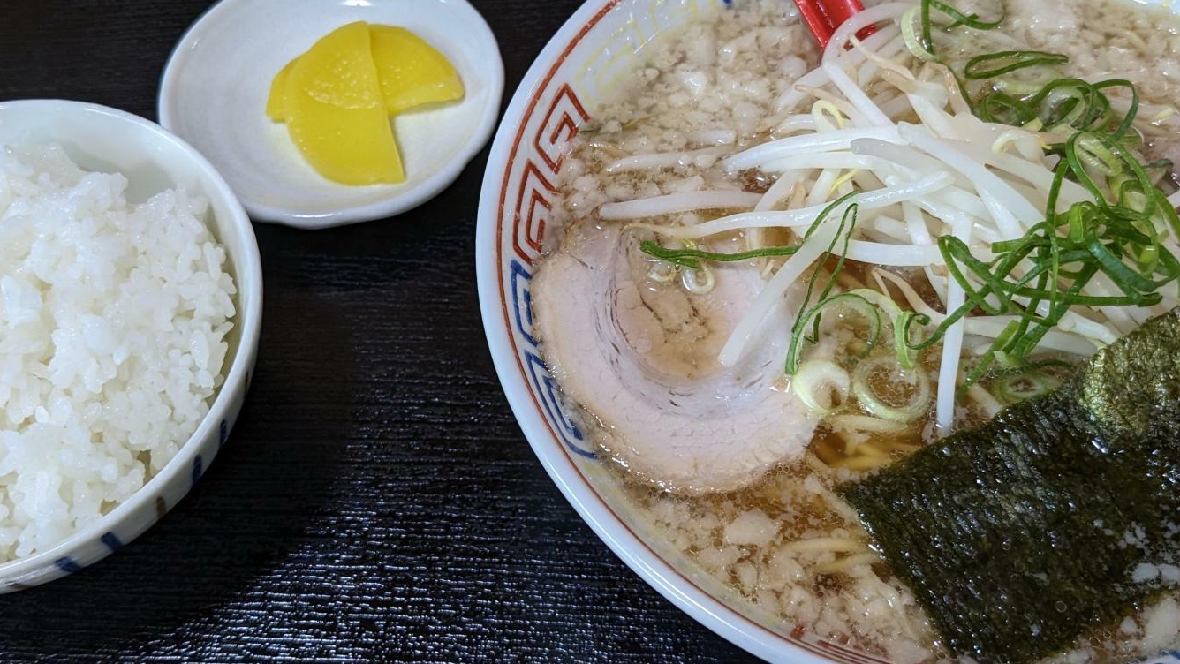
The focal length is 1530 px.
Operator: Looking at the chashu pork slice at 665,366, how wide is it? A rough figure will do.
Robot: 6 centimetres
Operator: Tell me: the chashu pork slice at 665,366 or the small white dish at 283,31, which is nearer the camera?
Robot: The chashu pork slice
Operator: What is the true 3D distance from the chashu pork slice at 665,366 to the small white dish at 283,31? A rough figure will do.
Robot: 15 centimetres
